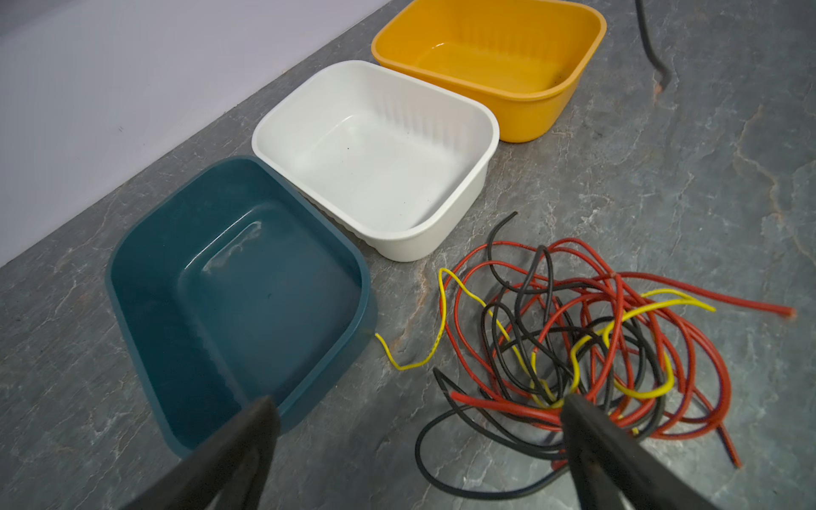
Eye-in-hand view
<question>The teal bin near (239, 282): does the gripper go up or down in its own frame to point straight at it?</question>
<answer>down</answer>
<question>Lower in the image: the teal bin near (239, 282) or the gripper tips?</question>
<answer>the gripper tips</answer>
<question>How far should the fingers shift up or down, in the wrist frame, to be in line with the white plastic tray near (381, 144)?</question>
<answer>up by 0.038 metres</answer>
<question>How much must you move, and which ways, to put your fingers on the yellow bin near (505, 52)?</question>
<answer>right by 0.132 metres; up by 0.139 metres; forward by 0.401 metres</answer>
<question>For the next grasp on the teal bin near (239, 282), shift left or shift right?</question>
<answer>left</answer>
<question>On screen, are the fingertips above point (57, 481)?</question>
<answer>yes</answer>
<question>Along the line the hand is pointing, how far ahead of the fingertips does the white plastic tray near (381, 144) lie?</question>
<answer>0.318 metres</answer>
